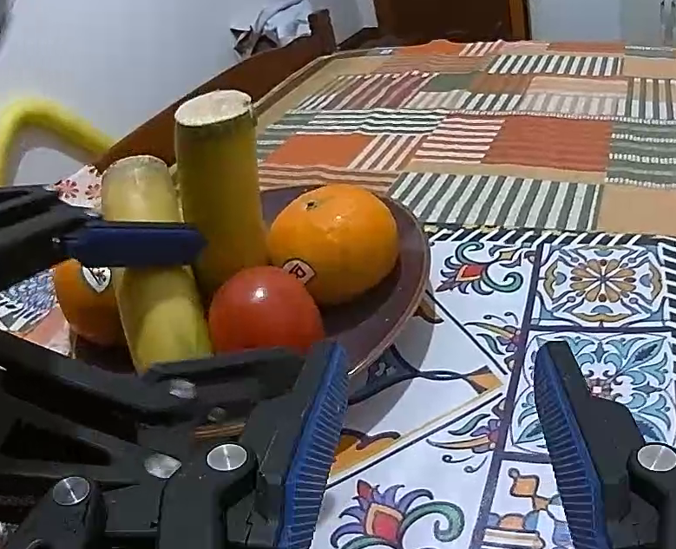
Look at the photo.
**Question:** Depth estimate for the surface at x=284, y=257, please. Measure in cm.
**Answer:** 23.8

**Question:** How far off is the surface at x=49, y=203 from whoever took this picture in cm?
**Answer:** 19.4

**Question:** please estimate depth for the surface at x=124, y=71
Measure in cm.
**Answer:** 152.3

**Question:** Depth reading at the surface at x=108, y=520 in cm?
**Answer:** 7.5

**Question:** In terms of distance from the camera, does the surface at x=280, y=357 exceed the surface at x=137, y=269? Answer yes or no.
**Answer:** no

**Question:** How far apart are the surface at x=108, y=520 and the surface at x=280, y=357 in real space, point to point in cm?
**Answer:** 8.8

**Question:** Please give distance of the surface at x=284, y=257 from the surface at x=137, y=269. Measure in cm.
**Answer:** 6.5

